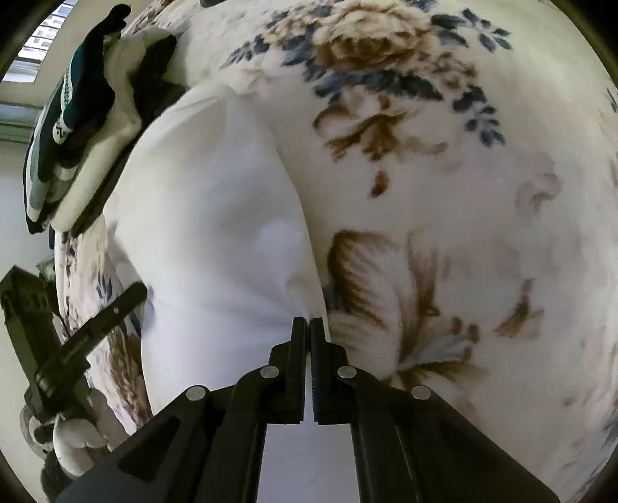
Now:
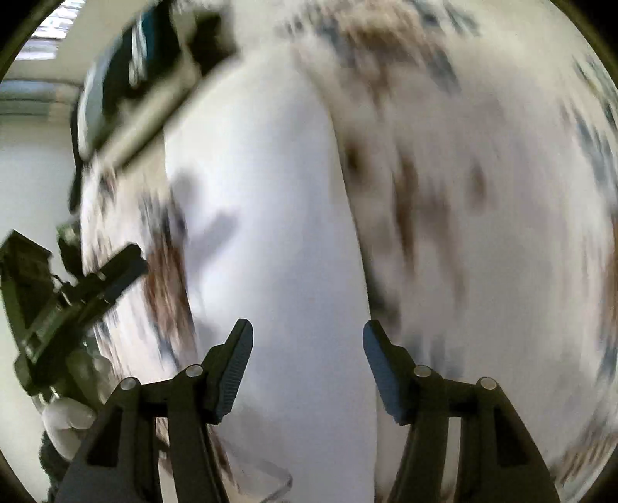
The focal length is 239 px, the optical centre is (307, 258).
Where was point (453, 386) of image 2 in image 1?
on the gripper
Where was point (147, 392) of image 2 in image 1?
on the gripper
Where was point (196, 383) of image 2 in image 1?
on the gripper
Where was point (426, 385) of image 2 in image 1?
on the gripper
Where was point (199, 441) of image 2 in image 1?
on the gripper
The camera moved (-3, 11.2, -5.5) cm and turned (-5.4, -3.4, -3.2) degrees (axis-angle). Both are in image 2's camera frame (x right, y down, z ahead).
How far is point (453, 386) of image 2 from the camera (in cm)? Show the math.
In image 1: it moves with the camera, so can't triangulate
Depth ≈ 6.8 cm
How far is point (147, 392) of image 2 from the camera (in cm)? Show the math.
In image 1: it moves with the camera, so can't triangulate
Depth ≈ 6.3 cm
